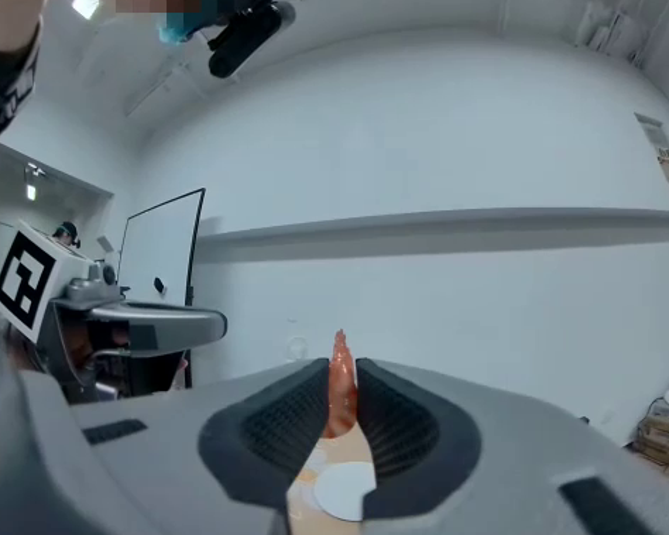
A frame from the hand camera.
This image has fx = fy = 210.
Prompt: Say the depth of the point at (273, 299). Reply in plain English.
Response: That's 4 ft.

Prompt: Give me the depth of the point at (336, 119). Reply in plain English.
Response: About 3 ft from the camera.

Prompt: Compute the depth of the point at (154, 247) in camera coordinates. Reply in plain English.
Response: That's 4 ft.

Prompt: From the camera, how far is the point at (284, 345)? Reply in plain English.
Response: Around 4 ft.

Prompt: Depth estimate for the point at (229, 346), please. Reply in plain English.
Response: About 4 ft.

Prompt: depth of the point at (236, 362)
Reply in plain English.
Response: Looks like 4 ft.

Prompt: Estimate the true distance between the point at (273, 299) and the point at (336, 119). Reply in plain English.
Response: I get 4 ft.

